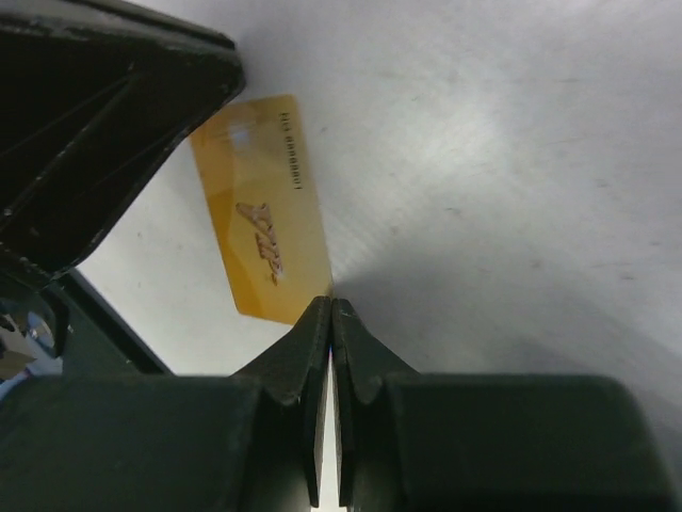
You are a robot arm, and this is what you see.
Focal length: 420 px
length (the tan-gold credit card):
3.3 inches
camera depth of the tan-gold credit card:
5.7 inches
